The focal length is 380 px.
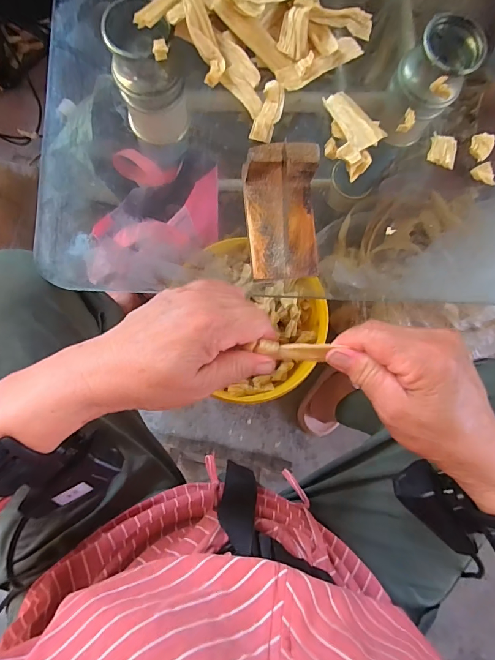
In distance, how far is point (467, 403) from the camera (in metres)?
0.218

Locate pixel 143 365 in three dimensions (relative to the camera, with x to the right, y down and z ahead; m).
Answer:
(-0.060, 0.021, 0.221)

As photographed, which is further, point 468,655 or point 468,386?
point 468,655

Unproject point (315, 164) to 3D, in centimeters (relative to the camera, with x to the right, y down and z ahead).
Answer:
(5.9, -14.3, 32.9)

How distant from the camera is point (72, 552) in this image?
343 mm

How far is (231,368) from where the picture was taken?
0.811 feet

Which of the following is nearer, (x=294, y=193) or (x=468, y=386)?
(x=468, y=386)

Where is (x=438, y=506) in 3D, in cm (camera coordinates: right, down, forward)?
(13.5, 12.5, 26.8)

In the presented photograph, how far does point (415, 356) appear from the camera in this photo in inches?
8.67

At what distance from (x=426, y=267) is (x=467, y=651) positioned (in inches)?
35.54

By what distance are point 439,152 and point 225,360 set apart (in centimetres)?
32.4

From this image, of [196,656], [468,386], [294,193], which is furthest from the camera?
[294,193]

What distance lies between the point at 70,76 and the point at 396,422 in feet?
1.402

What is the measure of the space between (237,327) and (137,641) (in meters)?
0.170

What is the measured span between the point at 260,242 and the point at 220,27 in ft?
0.712

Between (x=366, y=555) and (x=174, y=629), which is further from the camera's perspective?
(x=366, y=555)

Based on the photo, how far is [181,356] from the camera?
0.223 meters

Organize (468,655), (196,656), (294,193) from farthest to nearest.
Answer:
(468,655) > (294,193) > (196,656)

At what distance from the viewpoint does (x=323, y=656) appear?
0.678ft

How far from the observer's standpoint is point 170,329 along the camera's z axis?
0.228 meters

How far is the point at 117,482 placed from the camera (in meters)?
0.372

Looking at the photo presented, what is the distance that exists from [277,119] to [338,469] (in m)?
0.384

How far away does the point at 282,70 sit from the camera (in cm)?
38.2
